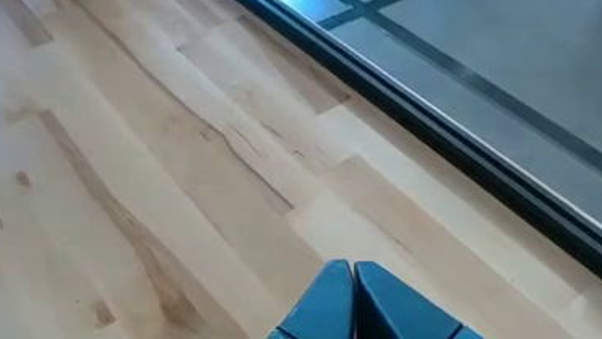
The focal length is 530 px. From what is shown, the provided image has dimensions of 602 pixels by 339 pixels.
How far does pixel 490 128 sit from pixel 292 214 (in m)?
1.463

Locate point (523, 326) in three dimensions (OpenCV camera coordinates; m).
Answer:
(0.144, 0.102, 0.330)

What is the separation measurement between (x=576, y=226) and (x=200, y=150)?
0.967 ft

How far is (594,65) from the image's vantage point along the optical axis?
6.353 ft

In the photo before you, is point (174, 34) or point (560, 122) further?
point (560, 122)

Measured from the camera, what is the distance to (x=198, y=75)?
50.3 centimetres

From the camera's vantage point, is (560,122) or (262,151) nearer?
(262,151)

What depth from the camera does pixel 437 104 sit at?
178.9 cm

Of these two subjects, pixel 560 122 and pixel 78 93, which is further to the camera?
pixel 560 122

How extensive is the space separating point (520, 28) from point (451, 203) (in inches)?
77.24

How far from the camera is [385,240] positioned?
0.375m

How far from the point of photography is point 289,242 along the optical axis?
0.375m

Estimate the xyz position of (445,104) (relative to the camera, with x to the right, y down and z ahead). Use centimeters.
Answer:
(49.2, -21.9, 178.8)

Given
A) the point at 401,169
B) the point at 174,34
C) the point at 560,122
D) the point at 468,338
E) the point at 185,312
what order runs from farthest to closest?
the point at 560,122 → the point at 174,34 → the point at 401,169 → the point at 185,312 → the point at 468,338

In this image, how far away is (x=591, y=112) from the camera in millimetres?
1755

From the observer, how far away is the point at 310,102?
18.80 inches

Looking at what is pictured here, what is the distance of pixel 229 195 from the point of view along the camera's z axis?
1.325ft

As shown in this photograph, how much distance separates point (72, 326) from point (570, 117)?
1.781 m

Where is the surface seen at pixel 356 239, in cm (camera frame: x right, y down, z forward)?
(4.0, 5.1, 37.6)

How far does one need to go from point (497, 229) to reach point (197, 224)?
22.1 cm

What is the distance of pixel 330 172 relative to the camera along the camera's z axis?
421mm

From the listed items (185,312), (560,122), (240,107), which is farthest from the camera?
(560,122)

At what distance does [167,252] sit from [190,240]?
0.058 feet
